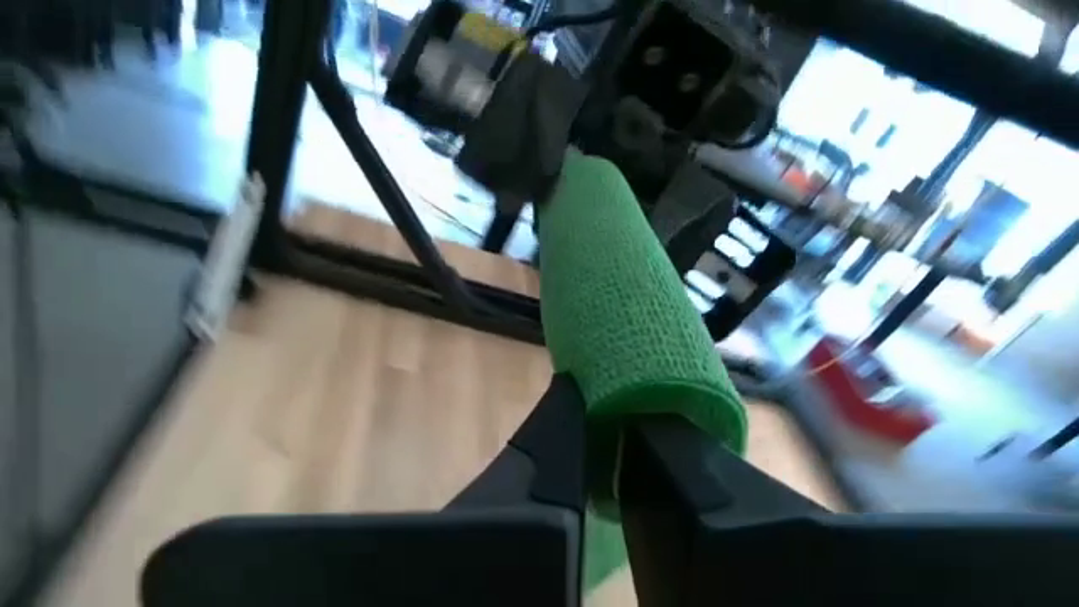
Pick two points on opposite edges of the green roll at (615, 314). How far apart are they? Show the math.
Physical size ≈ 3.0 cm
Opposite edges: (546, 338), (683, 291)
Size in the image = √((683 - 546)² + (338 - 291)²) = 145 px
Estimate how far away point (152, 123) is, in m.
2.069
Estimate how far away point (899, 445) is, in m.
2.468
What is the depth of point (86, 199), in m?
0.531
